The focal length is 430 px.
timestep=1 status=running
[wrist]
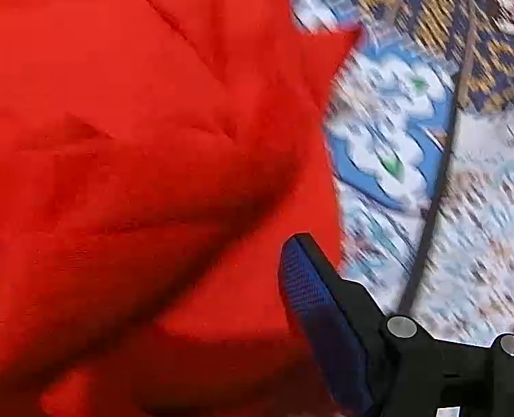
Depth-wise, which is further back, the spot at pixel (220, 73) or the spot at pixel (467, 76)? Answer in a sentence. I think the spot at pixel (467, 76).
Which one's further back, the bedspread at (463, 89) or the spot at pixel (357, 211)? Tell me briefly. The bedspread at (463, 89).
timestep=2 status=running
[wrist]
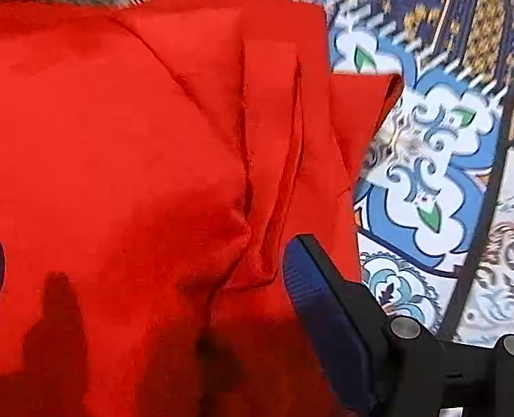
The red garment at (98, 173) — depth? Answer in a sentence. The depth is 15.2 cm.
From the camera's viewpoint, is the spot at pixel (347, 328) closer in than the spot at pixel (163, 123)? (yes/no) yes
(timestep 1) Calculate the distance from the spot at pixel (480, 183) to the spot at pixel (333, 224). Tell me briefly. Just about 10.7 cm.
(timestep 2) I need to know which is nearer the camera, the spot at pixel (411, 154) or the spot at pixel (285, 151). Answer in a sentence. That's the spot at pixel (285, 151).
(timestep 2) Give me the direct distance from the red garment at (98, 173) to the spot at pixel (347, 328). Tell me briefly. approx 11.0 cm
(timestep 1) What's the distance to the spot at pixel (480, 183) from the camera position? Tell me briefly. 21.3 cm.
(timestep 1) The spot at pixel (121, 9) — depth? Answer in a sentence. That's 16.3 cm.
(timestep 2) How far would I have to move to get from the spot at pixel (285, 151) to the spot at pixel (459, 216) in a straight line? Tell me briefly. 11.6 cm
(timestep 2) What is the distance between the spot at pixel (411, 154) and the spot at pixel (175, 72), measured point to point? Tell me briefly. Roughly 14.4 cm.
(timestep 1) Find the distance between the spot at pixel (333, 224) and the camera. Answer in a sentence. The spot at pixel (333, 224) sits about 16.6 cm away.
